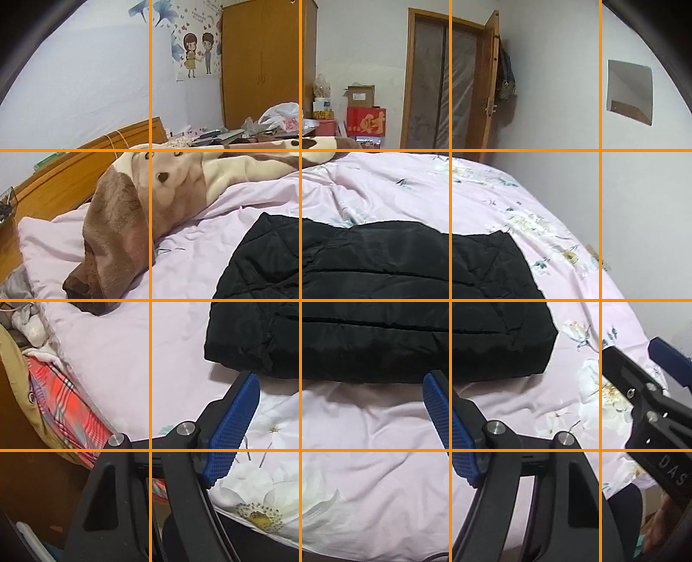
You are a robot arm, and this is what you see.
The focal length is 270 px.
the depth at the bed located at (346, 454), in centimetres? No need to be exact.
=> About 27 centimeters.
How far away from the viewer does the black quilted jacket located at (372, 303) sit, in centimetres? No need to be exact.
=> About 32 centimeters.
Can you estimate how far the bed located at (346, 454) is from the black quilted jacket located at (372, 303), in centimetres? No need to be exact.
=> About 19 centimeters.
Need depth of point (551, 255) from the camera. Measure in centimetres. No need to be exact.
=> About 54 centimeters.
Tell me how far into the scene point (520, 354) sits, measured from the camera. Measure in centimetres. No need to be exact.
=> About 29 centimeters.
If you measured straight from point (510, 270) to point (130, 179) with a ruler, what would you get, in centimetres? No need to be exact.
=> About 86 centimeters.
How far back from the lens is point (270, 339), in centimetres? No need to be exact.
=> About 31 centimeters.
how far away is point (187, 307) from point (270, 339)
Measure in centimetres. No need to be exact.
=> About 26 centimeters.
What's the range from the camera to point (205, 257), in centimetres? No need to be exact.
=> About 58 centimeters.
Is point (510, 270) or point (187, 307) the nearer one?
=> Point (510, 270).
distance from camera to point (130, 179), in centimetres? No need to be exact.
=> About 47 centimeters.
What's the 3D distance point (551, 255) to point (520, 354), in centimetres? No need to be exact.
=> About 45 centimeters.
